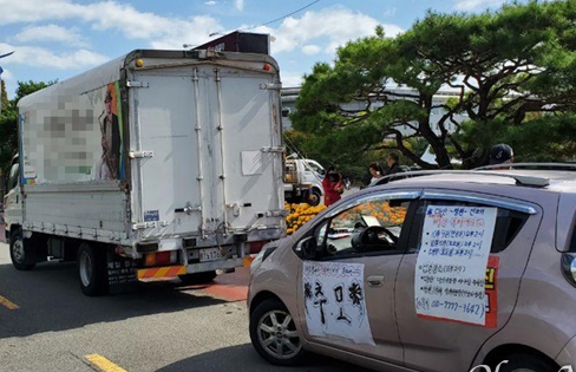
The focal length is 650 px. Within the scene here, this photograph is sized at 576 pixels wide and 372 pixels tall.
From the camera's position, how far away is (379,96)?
1547cm

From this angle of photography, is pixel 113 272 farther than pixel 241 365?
Yes

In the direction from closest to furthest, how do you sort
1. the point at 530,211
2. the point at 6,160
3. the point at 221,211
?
the point at 530,211
the point at 221,211
the point at 6,160

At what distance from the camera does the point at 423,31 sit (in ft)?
45.3

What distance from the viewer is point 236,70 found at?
8744mm

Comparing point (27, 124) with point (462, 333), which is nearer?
point (462, 333)

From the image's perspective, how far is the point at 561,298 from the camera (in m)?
3.43

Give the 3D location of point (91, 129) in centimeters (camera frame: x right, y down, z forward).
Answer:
(-266, -77, 893)

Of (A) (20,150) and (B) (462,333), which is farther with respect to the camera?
(A) (20,150)

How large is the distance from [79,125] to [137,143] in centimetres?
175

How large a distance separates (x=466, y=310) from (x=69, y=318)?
5.79 metres

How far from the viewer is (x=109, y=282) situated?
30.3 feet

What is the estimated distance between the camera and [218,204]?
856 cm

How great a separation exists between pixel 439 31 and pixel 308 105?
12.1 feet

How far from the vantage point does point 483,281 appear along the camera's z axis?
3.79 metres

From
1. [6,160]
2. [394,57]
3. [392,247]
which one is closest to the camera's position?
[392,247]

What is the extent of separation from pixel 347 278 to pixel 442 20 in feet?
33.9

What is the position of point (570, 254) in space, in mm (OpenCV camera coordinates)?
(1542, 374, 3490)

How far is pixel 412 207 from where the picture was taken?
4.42m

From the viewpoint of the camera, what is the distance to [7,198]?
13.0 metres

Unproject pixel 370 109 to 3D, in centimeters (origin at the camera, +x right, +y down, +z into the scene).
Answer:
(204, -191, 1613)

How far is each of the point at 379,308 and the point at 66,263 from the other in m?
10.6

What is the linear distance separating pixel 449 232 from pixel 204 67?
5.18 metres
